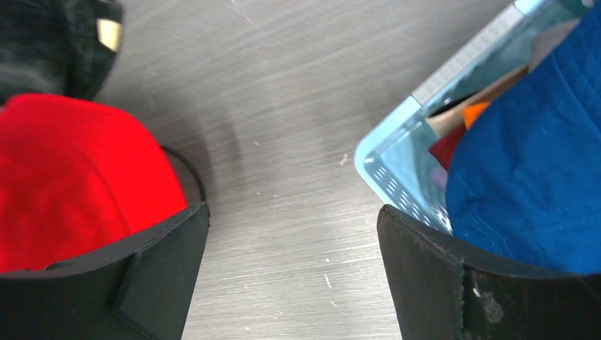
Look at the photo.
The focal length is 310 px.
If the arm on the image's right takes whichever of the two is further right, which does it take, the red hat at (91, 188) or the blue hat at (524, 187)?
the blue hat

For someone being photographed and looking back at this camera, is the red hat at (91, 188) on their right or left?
right

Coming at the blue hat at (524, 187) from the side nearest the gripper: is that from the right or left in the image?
left

